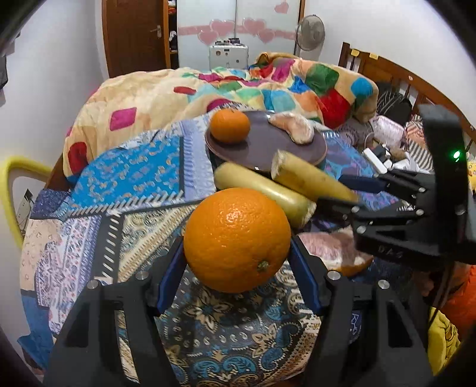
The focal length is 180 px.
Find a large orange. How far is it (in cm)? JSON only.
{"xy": [237, 238], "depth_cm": 8.5}
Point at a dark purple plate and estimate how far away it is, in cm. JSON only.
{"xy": [255, 152], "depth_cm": 26.7}
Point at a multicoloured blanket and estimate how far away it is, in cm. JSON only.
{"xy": [133, 104], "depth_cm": 46.6}
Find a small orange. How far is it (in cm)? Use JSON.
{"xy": [230, 125], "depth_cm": 25.0}
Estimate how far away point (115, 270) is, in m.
0.142
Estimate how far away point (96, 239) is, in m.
0.163
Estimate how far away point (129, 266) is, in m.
0.147
